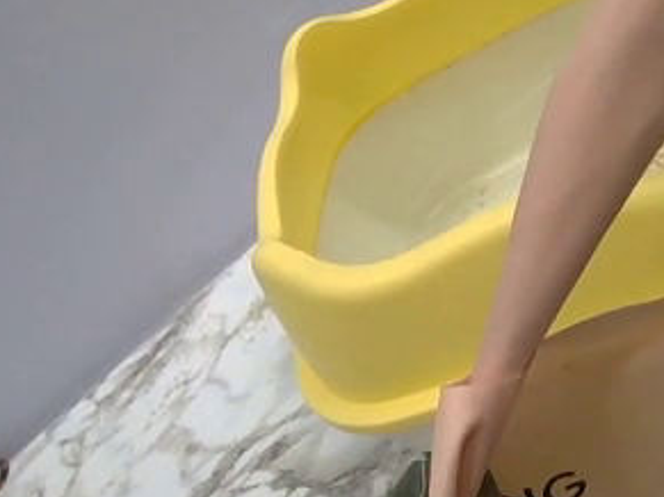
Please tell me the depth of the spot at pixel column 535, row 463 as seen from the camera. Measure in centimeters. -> 13.2 centimeters.
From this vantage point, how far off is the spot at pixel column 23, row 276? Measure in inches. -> 28.2 inches.
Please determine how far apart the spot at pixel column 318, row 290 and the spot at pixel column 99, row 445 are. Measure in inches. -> 14.9 inches.
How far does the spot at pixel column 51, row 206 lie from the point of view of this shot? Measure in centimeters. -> 70.0 centimeters.
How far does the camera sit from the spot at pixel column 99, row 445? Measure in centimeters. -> 69.5 centimeters.
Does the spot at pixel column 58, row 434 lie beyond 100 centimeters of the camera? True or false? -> False.
